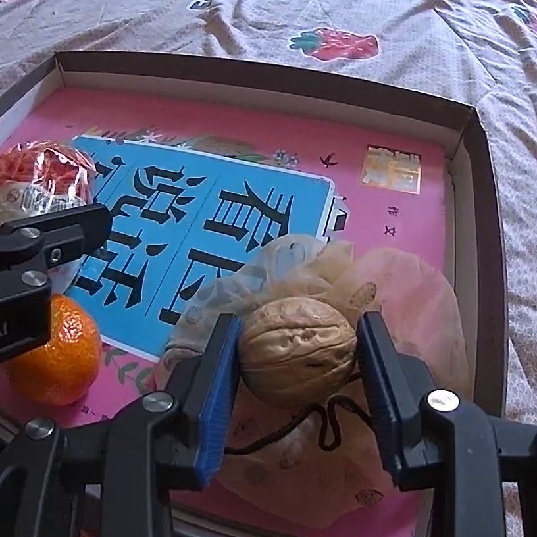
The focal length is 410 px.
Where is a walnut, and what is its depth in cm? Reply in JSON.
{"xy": [298, 353], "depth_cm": 9.8}
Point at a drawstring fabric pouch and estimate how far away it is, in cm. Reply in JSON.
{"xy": [374, 281], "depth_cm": 12.0}
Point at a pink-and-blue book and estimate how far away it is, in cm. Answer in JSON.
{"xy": [242, 182], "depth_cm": 20.2}
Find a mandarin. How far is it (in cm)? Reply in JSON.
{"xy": [64, 350], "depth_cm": 11.1}
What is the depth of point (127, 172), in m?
0.203
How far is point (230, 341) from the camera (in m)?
0.101
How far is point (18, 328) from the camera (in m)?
0.079
